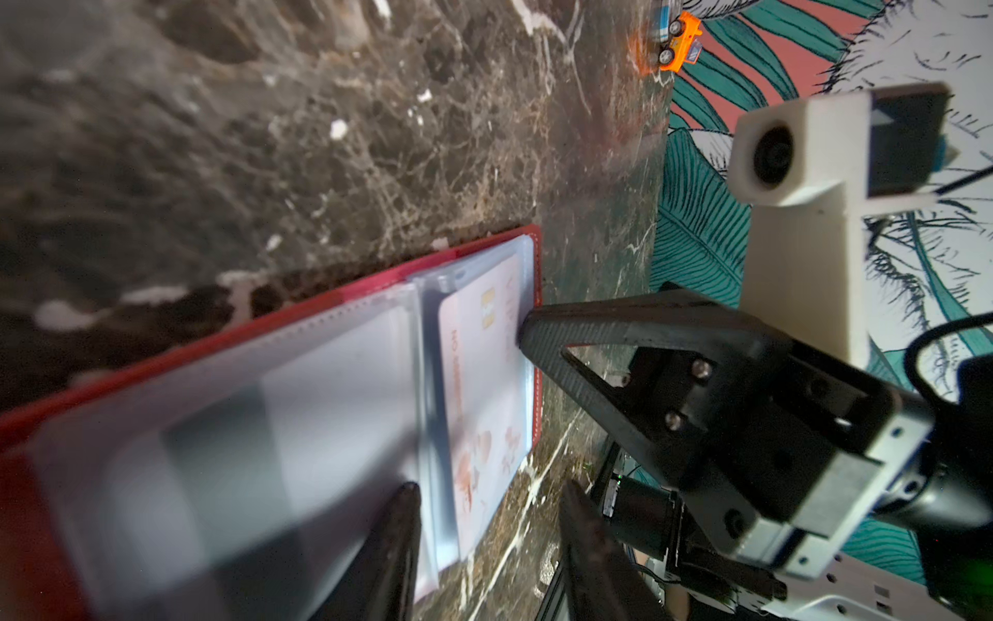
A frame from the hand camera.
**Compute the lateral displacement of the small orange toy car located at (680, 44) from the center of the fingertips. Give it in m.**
0.19m right

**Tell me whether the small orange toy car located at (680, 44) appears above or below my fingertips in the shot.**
Above

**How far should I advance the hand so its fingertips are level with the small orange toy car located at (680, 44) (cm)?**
Around 35cm

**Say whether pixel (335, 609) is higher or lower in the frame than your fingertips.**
Lower

